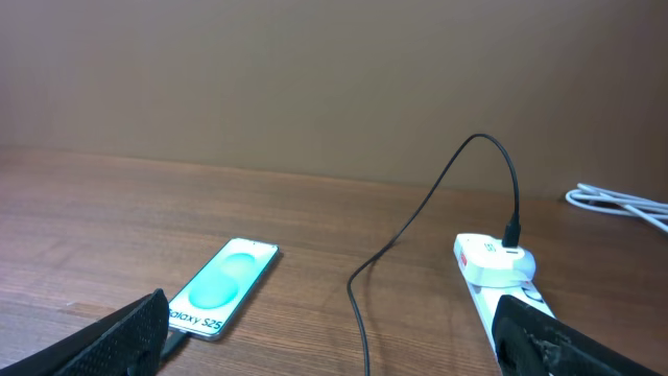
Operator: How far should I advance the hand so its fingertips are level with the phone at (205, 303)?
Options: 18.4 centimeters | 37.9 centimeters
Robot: 18.4 centimeters
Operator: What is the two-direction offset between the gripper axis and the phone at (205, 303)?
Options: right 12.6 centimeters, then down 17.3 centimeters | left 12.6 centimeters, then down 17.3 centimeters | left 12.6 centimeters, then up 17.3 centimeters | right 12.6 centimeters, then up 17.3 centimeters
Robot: left 12.6 centimeters, then down 17.3 centimeters
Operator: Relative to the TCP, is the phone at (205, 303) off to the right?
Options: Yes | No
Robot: No
